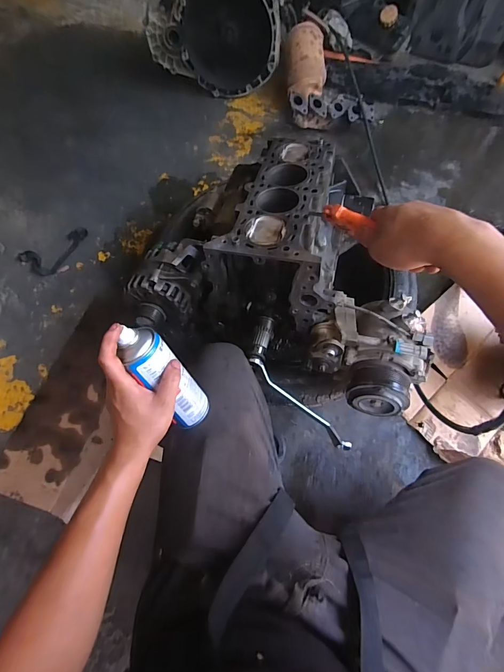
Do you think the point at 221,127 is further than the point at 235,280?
Yes

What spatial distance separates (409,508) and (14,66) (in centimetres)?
185.3

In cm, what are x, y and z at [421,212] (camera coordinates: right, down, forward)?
(16.6, -12.1, 34.9)

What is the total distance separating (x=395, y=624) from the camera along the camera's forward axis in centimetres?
40.8

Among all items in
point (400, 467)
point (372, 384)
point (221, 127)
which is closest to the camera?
point (372, 384)

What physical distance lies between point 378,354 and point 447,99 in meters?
1.285

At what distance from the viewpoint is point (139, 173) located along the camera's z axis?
1155 mm

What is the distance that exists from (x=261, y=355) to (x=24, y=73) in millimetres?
1457

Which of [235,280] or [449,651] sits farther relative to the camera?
[235,280]

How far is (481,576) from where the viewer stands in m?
0.481

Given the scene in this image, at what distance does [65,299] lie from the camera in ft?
3.158

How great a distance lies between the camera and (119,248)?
102.8cm

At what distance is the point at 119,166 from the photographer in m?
1.160

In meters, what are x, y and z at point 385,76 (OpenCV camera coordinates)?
(0.525, -1.020, 1.399)

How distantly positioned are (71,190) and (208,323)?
2.444 feet

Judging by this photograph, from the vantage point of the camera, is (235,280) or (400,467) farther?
(400,467)

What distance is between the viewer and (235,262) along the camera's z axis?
603 millimetres

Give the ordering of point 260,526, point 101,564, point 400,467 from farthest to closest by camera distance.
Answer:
point 400,467 > point 260,526 > point 101,564

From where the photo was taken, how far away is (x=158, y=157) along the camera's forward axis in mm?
1191

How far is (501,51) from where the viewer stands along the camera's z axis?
4.760ft

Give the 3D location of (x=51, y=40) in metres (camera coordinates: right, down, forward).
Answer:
(-0.808, -1.191, 1.436)

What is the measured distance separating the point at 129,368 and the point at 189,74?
128.7 centimetres

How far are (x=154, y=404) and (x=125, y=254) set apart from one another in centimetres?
70.6
